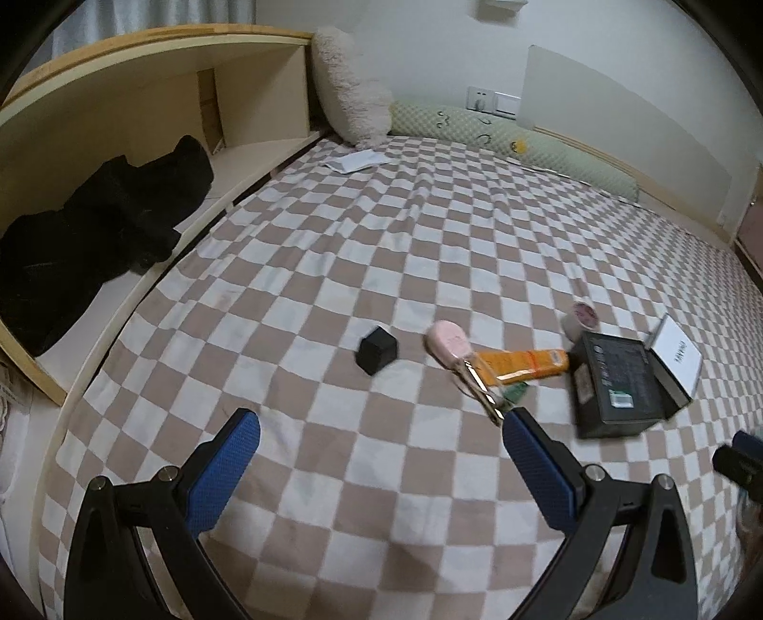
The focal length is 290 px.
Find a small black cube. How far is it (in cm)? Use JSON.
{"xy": [377, 349], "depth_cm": 23.6}
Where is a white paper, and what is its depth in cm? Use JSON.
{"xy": [358, 160], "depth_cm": 51.8}
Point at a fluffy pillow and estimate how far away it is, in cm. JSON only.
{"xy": [348, 91], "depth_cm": 48.9}
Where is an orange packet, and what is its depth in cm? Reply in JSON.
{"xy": [525, 365], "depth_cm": 25.6}
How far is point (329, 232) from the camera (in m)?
0.36
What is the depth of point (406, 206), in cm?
42.4
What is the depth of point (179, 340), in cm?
23.3
